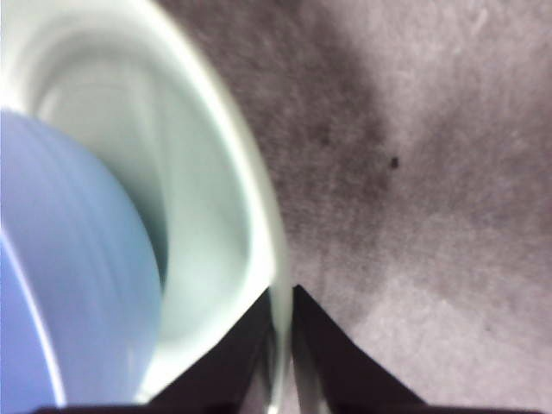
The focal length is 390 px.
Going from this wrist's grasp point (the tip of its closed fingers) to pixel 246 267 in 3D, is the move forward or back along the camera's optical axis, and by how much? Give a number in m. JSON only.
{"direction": "forward", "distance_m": 0.022}

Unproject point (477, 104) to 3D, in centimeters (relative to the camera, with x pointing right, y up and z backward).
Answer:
(5.5, 2.9, -11.1)

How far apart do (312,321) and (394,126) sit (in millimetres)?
65

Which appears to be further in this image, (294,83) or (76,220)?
(294,83)

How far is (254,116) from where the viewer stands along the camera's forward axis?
0.141m

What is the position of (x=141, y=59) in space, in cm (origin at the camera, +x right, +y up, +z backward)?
(-5.3, 5.5, -14.7)

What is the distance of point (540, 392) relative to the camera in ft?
0.396

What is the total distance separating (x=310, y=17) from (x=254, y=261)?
8.5 centimetres

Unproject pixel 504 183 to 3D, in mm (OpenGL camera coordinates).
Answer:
(64, 7, -113)

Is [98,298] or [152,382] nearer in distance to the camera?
[98,298]

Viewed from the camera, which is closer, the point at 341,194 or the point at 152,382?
the point at 341,194

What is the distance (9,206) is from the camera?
94mm

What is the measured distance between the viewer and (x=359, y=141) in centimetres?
12.7

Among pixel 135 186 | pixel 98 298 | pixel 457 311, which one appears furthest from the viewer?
pixel 135 186

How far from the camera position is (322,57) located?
0.127 metres

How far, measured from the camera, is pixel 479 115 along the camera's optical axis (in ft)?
0.367

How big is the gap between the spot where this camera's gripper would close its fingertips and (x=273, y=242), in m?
0.026

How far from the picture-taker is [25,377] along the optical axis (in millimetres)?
113

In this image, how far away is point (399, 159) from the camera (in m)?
0.124

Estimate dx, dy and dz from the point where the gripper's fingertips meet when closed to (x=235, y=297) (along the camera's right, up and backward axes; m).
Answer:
(-0.019, -0.005, -0.026)

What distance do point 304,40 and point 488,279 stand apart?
9.5 centimetres

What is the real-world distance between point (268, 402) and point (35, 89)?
0.158 metres

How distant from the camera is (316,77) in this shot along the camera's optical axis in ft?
0.422

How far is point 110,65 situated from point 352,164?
0.101 metres

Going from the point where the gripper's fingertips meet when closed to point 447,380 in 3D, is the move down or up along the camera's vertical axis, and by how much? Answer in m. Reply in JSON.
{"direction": "down", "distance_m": 0.030}

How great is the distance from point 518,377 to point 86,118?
0.184 m

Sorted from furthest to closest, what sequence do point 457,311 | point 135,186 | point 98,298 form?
1. point 135,186
2. point 457,311
3. point 98,298
